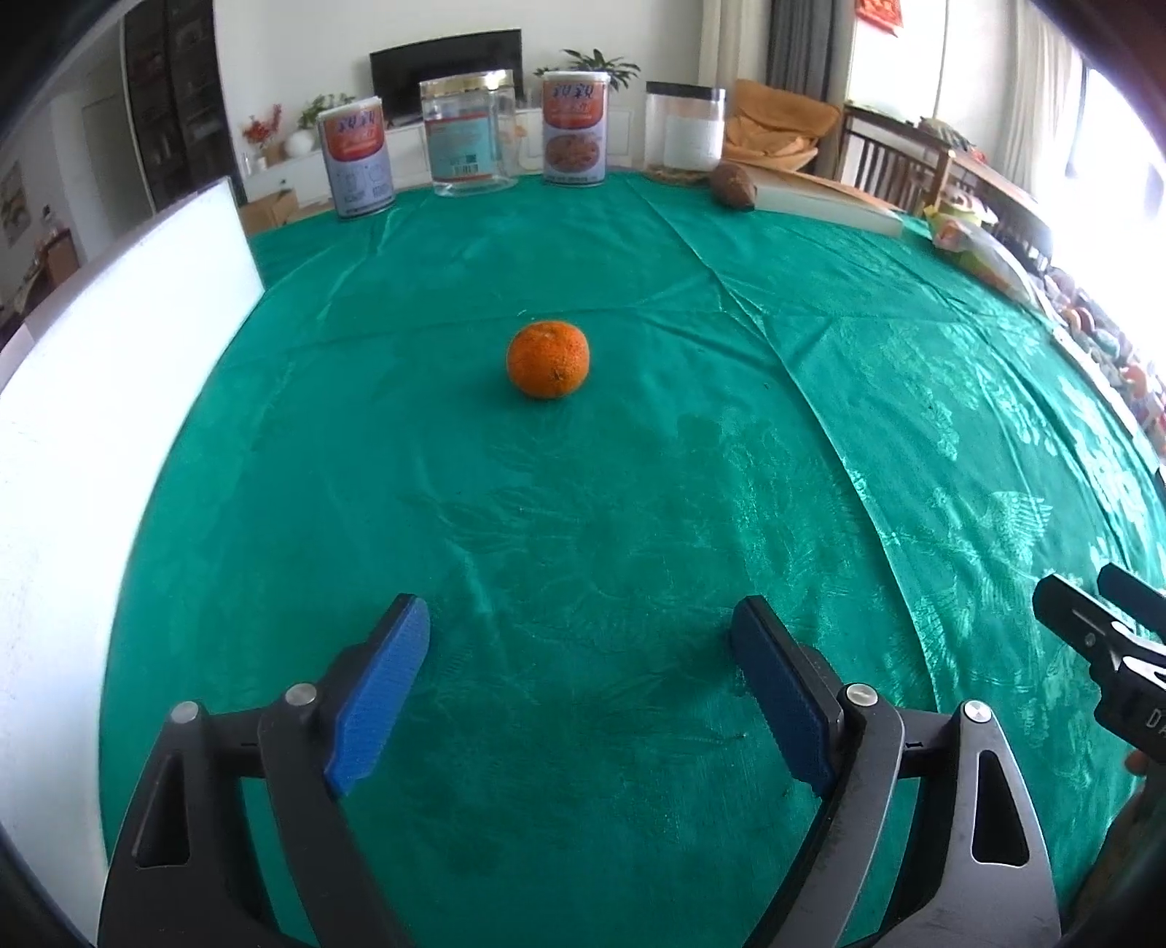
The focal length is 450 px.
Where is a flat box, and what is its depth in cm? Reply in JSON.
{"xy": [824, 197], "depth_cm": 33.2}
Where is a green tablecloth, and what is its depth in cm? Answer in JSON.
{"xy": [584, 511], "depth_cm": 14.0}
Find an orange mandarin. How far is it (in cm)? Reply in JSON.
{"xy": [549, 359], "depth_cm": 15.8}
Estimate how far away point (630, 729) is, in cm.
10.0
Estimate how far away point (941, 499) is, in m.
0.142
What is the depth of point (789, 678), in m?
0.078
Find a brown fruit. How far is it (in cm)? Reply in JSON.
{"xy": [733, 187], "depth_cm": 31.7}
